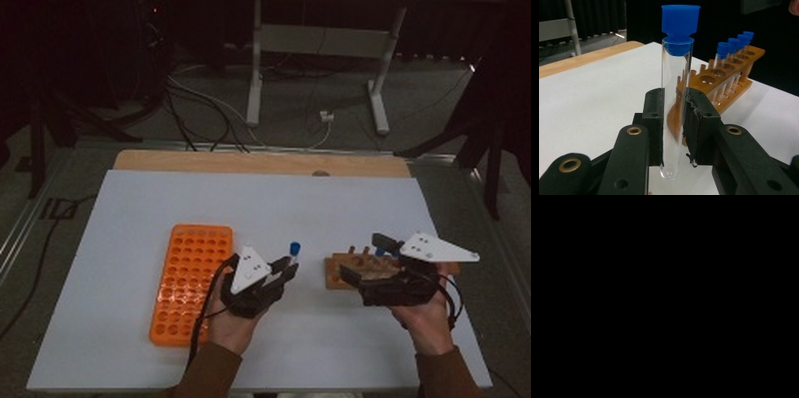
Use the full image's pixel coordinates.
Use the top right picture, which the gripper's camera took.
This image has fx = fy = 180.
Any idea how far the wooden rack at pixel (729, 77) is from the point at (719, 51)? Roughly is fine. Answer in a sentence.

As the crow flies, the wooden rack at pixel (729, 77) to the point at (719, 51) is 4 cm.

How far away from the viewer does the point at (789, 101) sit? Roughly is fine. Answer in a sentence.

The point at (789, 101) lies at roughly 38 cm from the camera.

Which of these is closer to the viewer: the point at (680, 89) or the wooden rack at pixel (729, 77)? Answer in a sentence.

From the camera's viewpoint, the closer of the point at (680, 89) and the wooden rack at pixel (729, 77) is the point at (680, 89).

How far into the scene is the point at (719, 51), counting from the camera? Roughly is fine. Answer in a sentence.

As far as I can tell, the point at (719, 51) is 24 cm from the camera.

Which of these is closer to the viewer: the point at (637, 26) or the point at (790, 108)? Answer in a sentence.

In the comparison between the point at (637, 26) and the point at (790, 108), the closer to the camera is the point at (790, 108).

How much distance separates the camera from the point at (737, 95)? Roughly is fine. Answer in a sentence.

As far as I can tell, the point at (737, 95) is 35 cm from the camera.

